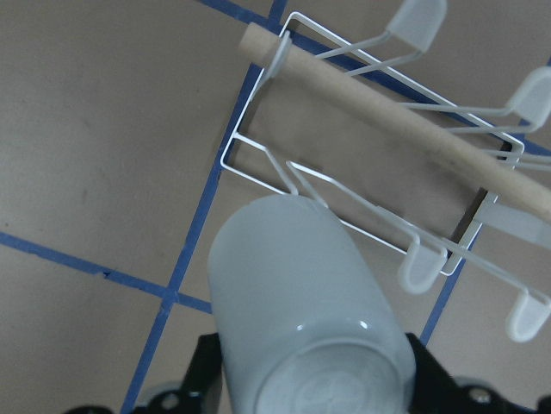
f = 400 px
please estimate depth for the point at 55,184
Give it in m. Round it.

Somewhere near 0.32 metres.

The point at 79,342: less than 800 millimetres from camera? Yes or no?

Yes.

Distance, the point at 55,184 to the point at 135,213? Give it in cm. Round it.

About 7 centimetres.

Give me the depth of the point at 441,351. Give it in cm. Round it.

About 38 centimetres.

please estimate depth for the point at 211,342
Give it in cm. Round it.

It's 14 centimetres away.

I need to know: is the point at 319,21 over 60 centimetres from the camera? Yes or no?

No.

